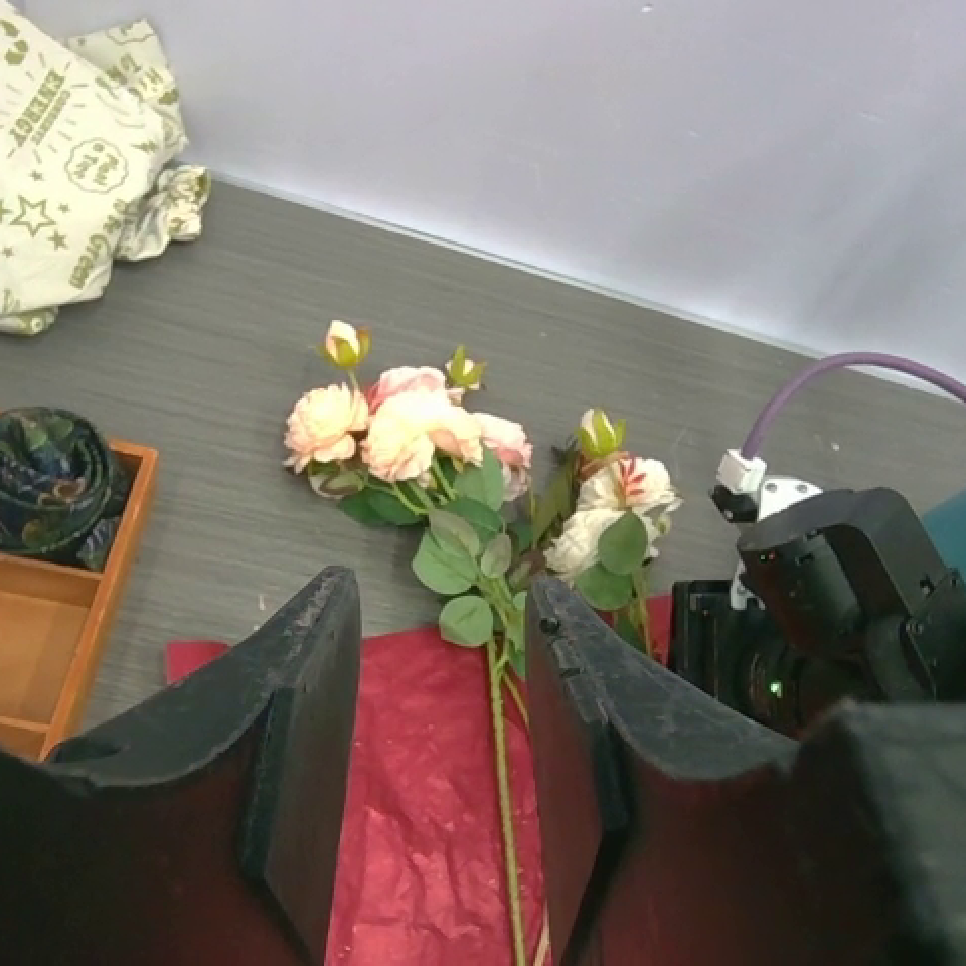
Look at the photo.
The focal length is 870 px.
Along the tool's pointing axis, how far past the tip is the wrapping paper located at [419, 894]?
The forward distance from the fingertips along the gripper's pointing direction to the wrapping paper located at [419, 894] is 0.052 m.
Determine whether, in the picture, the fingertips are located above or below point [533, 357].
The fingertips appear below point [533, 357] in the picture.
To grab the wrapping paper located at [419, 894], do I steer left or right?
From the hand's current position, the wrapping paper located at [419, 894] is to the left.
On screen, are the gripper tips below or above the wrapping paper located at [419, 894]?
In the 2D image, the gripper tips are above the wrapping paper located at [419, 894].
